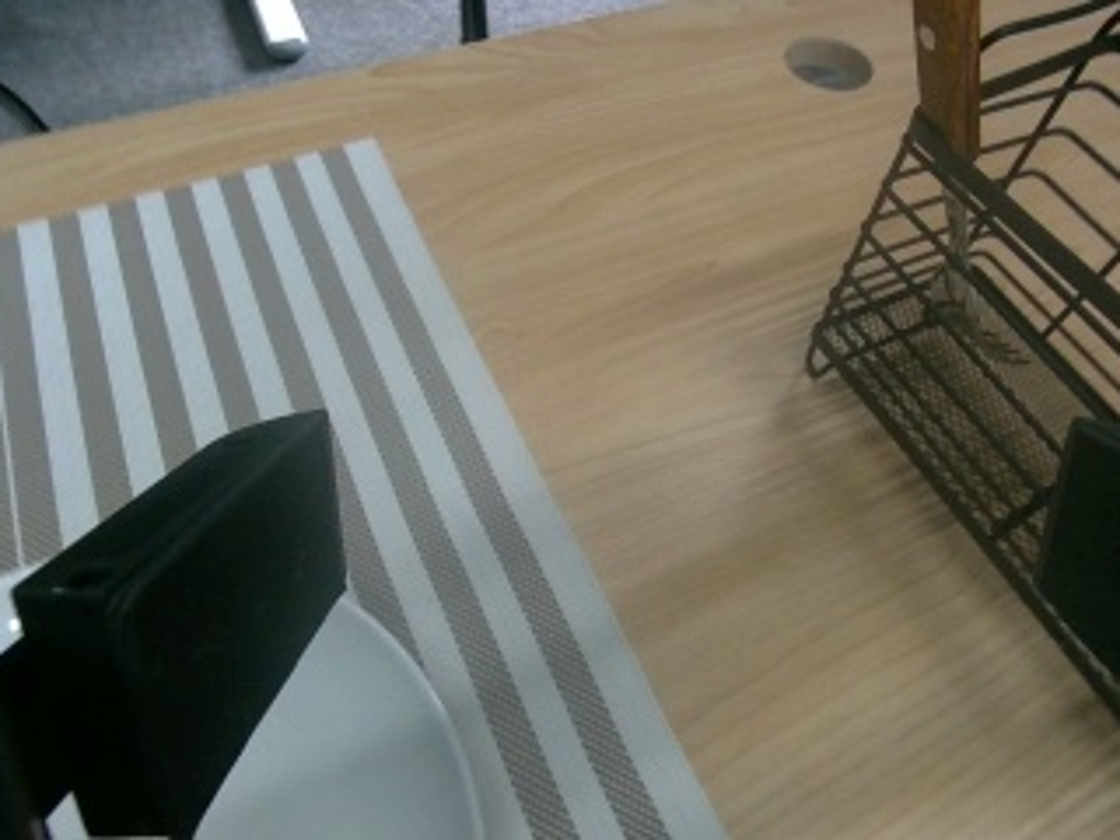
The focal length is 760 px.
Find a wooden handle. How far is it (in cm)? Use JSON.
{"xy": [946, 106], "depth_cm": 18.7}
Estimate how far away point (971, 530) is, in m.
0.241
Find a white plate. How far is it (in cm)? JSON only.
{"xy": [348, 771], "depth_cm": 20.8}
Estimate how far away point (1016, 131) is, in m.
0.401
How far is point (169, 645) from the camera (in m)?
0.062
